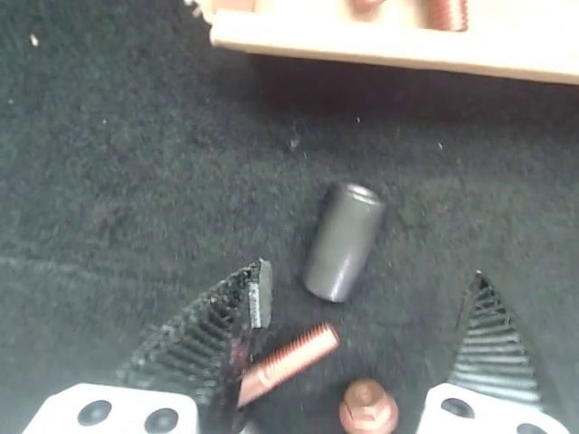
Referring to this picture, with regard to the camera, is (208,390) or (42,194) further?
(42,194)

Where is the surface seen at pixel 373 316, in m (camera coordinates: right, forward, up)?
(0.033, 0.153, -0.040)

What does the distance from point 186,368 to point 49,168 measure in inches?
3.96

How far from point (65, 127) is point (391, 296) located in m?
0.131

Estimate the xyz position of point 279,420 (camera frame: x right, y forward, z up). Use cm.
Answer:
(-0.2, 16.8, -8.6)

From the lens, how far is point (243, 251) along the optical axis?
5.89 inches

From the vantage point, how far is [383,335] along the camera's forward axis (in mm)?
155

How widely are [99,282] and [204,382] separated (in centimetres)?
8.9

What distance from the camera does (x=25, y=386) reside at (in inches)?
6.70

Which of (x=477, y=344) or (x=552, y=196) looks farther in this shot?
(x=552, y=196)

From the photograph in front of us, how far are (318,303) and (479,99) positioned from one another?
0.088 metres

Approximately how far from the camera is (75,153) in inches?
5.76

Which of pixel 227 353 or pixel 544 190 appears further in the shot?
pixel 544 190

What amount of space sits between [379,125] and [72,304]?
0.132 m

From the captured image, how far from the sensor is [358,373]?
160mm

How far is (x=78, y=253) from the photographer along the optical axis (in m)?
0.154

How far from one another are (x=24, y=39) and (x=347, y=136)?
0.114 meters

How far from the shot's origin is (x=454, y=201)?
0.462 feet

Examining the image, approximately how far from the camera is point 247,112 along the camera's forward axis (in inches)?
5.43

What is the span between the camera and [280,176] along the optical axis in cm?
14.2

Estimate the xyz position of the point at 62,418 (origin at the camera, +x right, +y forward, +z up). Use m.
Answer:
(-0.038, 0.070, -0.036)
